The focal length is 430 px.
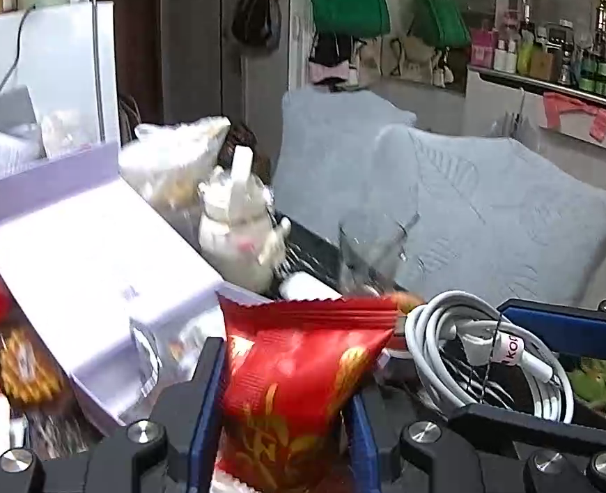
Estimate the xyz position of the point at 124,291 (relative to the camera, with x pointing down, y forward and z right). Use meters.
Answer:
(0.049, 0.430, -0.191)

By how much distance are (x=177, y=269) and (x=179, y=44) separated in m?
3.472

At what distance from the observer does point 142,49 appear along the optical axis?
3.379m

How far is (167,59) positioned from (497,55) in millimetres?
2972

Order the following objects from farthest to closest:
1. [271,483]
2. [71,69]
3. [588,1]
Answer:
[588,1], [71,69], [271,483]

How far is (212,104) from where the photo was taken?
3188 mm

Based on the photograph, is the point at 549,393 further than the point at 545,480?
Yes

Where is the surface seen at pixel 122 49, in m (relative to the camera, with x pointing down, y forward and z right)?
(-1.749, 3.274, -1.588)

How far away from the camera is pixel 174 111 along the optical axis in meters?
3.661

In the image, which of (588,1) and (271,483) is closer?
(271,483)

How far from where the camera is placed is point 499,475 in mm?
68

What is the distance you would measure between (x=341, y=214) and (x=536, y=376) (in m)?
0.861

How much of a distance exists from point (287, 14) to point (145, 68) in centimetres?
213.0

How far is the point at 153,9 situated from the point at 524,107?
3.260m

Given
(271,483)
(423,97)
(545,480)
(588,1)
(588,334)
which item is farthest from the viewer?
(423,97)

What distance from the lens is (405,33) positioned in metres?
2.303

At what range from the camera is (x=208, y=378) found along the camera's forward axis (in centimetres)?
9.3

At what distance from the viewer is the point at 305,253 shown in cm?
69.4

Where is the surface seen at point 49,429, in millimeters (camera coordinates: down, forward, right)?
(183, 342, -247)

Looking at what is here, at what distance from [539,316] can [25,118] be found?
66.9 cm

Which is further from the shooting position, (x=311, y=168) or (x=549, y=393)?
(x=311, y=168)

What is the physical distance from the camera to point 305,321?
0.103m

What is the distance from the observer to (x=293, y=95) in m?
1.117
